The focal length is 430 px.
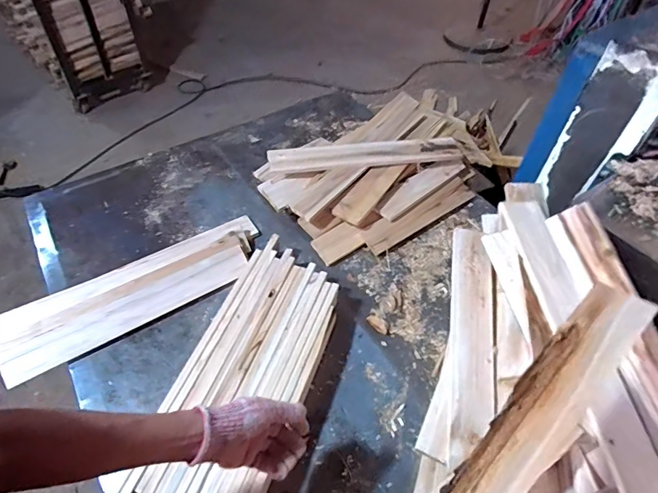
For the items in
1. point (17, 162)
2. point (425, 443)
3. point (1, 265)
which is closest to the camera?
point (425, 443)

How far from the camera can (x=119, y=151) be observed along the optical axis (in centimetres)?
222.4

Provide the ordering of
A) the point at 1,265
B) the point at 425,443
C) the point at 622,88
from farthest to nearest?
the point at 1,265
the point at 622,88
the point at 425,443

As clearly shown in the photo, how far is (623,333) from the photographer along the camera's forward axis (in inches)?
19.93

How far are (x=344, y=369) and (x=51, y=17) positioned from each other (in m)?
2.31

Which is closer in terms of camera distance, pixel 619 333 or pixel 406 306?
pixel 619 333

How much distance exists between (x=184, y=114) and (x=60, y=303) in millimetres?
1916

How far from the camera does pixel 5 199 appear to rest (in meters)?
1.97

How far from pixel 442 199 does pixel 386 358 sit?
43.9 centimetres

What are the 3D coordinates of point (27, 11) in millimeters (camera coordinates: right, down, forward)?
(-1507, -1177, 2077)

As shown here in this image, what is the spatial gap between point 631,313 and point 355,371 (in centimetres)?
43.8

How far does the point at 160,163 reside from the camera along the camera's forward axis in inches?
45.75

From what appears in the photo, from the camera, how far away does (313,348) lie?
76.0 centimetres

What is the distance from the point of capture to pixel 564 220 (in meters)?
0.72

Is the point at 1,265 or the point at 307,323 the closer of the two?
the point at 307,323

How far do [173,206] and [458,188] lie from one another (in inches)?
28.05

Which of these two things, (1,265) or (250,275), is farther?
(1,265)

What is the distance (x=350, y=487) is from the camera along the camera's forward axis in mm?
670

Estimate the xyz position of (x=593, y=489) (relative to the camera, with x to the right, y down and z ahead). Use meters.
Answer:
(0.375, 0.346, 0.627)

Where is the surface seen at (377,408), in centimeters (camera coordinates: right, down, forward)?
(8.3, 28.2, 75.0)

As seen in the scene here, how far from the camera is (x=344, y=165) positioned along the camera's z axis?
1021 millimetres

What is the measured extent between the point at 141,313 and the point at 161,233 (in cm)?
23.8

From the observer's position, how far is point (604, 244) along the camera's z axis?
0.68 m
